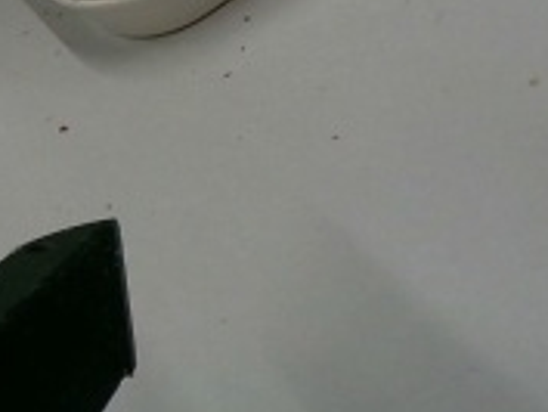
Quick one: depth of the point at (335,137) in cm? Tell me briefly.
It's roughly 15.4 cm from the lens.

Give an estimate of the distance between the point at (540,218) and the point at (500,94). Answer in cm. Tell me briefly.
I'd say 3.4 cm.

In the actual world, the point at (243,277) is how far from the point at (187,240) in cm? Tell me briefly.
Looks like 1.8 cm.

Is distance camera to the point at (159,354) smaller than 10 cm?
no

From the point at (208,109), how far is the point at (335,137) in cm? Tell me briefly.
It's about 3.6 cm.

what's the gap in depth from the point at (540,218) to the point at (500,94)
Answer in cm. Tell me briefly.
2.0 cm farther.

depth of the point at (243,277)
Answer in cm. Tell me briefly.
Around 14.1 cm.

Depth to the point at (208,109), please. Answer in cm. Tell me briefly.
Its depth is about 17.3 cm.

